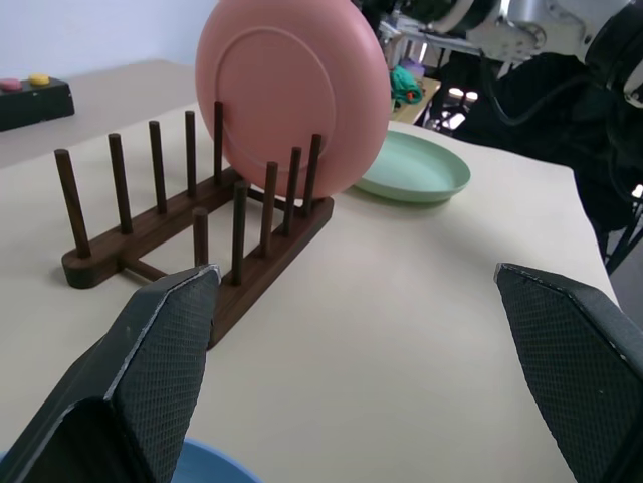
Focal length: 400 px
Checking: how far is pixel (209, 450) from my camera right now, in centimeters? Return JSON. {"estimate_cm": 14.5}
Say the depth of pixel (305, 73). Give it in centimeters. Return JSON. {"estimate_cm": 28.1}
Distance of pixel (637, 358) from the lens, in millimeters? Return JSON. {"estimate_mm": 60}
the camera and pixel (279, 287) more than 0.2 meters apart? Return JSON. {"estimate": true}
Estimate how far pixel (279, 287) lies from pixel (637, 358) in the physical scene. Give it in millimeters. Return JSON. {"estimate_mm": 243}
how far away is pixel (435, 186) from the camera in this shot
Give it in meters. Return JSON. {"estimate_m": 0.472}
